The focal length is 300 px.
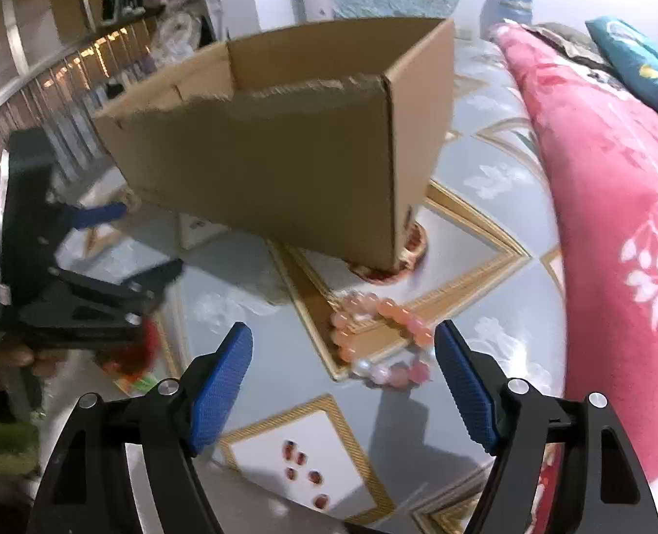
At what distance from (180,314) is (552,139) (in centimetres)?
36.5

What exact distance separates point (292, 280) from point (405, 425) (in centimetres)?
10.5

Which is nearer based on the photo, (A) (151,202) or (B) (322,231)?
(B) (322,231)

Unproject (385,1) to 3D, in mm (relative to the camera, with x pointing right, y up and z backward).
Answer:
(359, 1829, -1423)

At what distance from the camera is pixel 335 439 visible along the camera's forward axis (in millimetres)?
123

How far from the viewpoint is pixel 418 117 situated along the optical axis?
126 millimetres

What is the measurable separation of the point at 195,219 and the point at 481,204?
227mm

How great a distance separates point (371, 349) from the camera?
0.479 ft

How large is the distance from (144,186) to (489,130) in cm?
34.0

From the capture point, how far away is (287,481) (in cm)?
11.4

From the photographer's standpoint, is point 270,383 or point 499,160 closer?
point 270,383

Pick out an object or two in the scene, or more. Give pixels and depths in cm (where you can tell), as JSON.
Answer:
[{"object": "cardboard box", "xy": [287, 164], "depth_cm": 13.5}, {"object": "pink bead bracelet", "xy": [381, 345]}, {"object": "bench", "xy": [264, 370], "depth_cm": 15.0}]

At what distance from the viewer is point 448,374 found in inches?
3.82

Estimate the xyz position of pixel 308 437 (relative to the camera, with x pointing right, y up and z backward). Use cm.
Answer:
(-1.1, -8.1, -12.5)

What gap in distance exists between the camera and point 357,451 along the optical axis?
0.117 metres

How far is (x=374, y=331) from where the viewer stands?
151mm

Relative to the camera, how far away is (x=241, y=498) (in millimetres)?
111

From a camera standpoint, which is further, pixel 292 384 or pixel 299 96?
pixel 292 384
